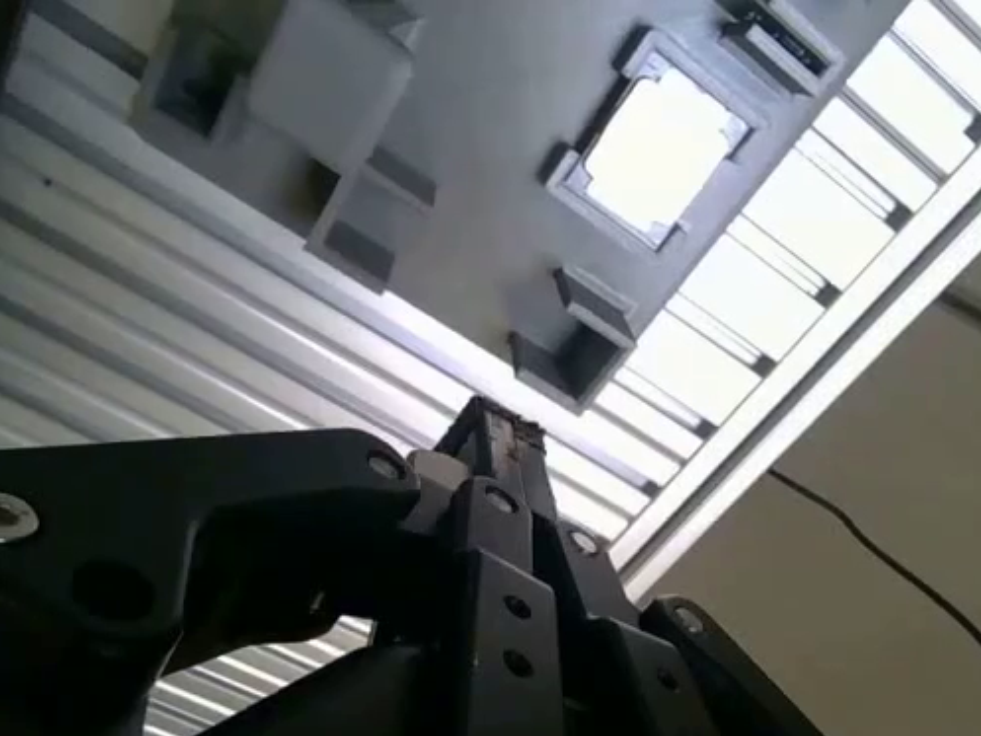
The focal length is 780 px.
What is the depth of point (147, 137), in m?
0.298
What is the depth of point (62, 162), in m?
0.304
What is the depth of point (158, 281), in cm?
33.0
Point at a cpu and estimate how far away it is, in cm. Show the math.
Position in the image: (666, 150)
Opposite edges: (612, 118), (702, 186)
Span in the image = √((702 − 612)² + (186 − 118)²) = 113 px
Physical span ≈ 4.3 cm
Distance from the camera = focal length × physical span ÷ span in the image = 780 × 4.3 ÷ 113 = 29.7 cm
